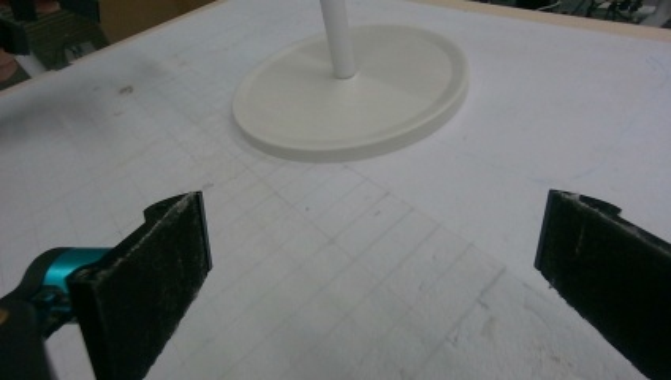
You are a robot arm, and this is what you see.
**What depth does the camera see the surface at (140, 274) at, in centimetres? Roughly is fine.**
I'd estimate 6 cm.

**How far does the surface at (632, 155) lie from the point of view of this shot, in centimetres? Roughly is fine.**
Roughly 20 cm.

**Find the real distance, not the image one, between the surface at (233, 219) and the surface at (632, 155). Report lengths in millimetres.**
My estimate is 246 mm.

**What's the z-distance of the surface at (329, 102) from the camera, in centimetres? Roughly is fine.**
The camera is 28 cm from the surface at (329, 102).

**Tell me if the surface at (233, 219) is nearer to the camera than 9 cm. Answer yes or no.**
no

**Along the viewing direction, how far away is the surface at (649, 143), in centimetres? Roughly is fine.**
21 cm or so.

